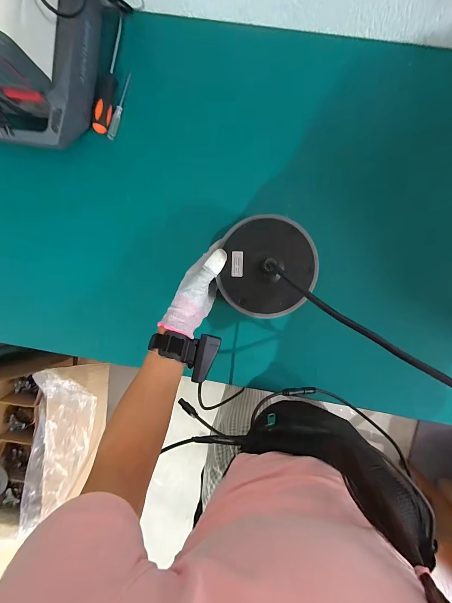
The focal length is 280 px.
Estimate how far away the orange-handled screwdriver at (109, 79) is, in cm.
46.8
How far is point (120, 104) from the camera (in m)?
0.47
